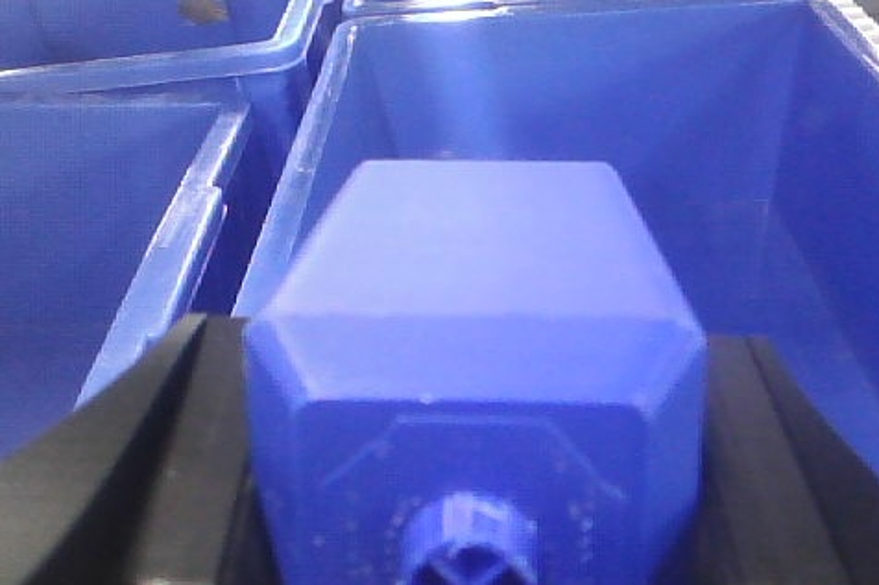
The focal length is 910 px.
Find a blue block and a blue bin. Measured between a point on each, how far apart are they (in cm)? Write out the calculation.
Blue block: pixel (473, 403), depth ≈ 7.2 cm
Blue bin: pixel (842, 237), depth ≈ 58.3 cm
Gap in the image plane ≈ 24.9 cm
Depth gap = 58.3 − 7.2 = 51.1 cm
Distance = √(gap in the image plane² + depth gap²) = √(24.9² + 51.1²) = 56.8 cm
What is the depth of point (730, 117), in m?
0.68
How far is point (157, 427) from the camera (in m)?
0.09
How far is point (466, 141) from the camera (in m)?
0.70
